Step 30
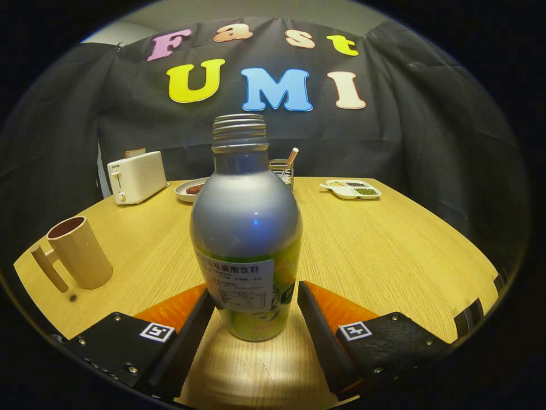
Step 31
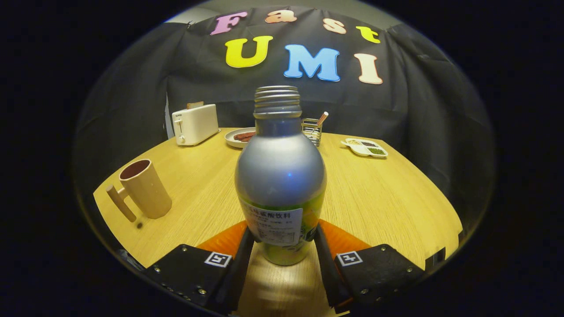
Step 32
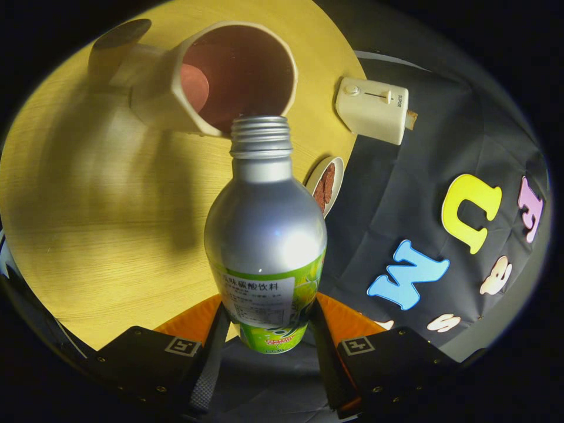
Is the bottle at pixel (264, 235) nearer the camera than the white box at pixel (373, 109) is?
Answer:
yes
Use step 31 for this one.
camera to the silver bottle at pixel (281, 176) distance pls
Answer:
77mm
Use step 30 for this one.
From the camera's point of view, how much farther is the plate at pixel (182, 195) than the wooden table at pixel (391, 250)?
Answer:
219mm
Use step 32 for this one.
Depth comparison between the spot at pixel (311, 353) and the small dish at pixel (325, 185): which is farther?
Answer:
the spot at pixel (311, 353)
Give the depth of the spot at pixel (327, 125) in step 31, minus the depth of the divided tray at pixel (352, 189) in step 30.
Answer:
262mm
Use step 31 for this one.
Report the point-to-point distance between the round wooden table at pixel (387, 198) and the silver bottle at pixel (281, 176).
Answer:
277mm
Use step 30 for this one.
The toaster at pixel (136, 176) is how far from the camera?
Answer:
466mm
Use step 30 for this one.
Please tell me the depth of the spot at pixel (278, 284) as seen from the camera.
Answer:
98mm
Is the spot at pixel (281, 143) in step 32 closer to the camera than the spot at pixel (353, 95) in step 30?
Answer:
yes
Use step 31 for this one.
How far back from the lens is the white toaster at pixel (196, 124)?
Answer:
479mm
